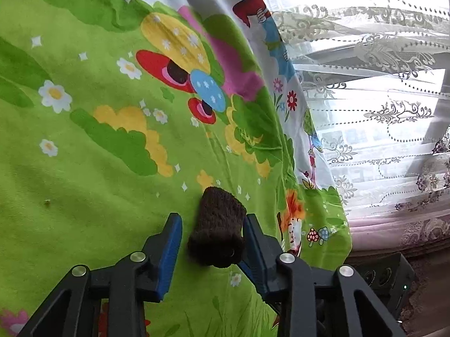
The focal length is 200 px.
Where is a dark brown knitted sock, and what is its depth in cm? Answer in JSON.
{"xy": [218, 231], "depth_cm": 12.3}
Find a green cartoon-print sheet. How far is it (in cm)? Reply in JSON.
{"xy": [50, 168], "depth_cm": 7.1}
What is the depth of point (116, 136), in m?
0.105
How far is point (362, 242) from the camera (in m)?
0.837
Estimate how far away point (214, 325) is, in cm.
14.3
